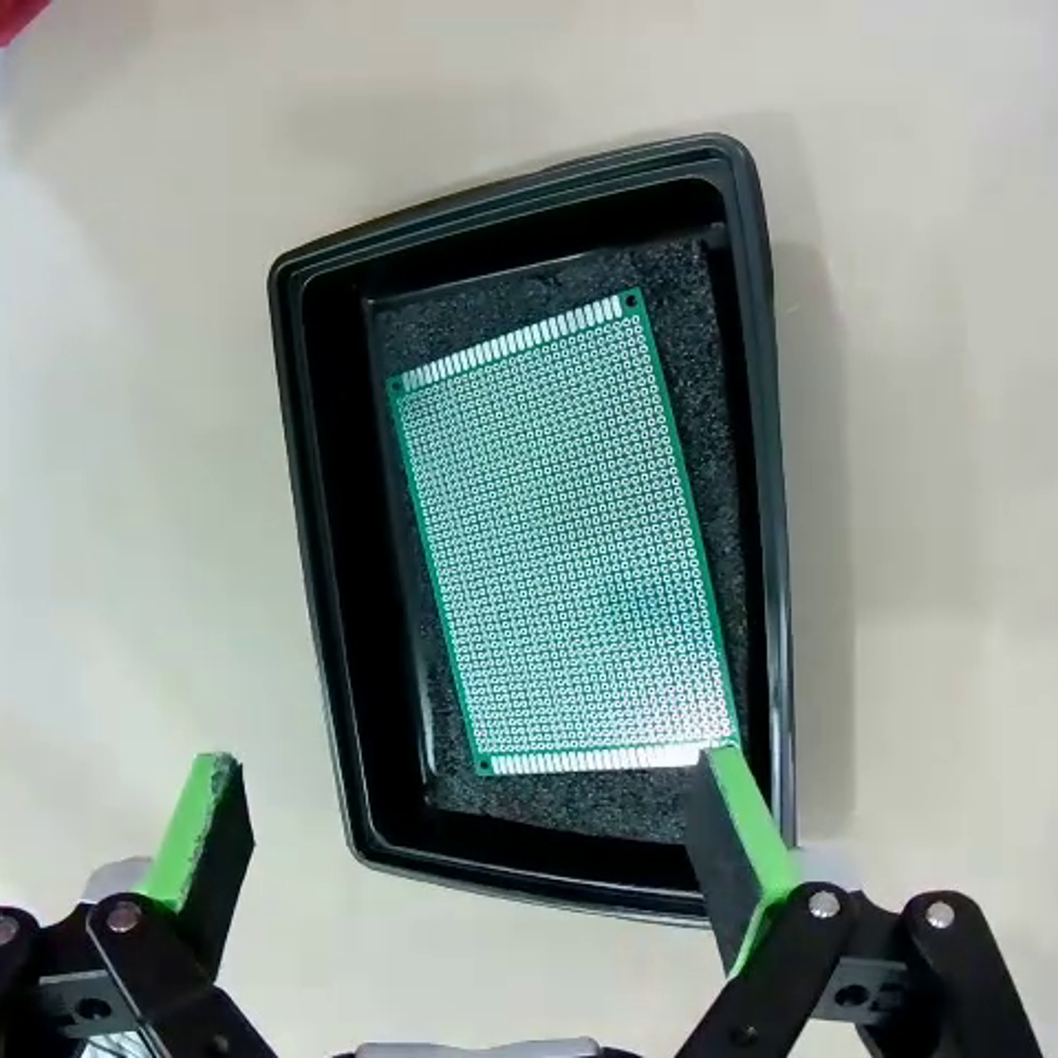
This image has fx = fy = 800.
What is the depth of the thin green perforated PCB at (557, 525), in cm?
21.5
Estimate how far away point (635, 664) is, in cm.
20.1
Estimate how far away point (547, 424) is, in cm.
20.4
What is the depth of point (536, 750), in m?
0.222
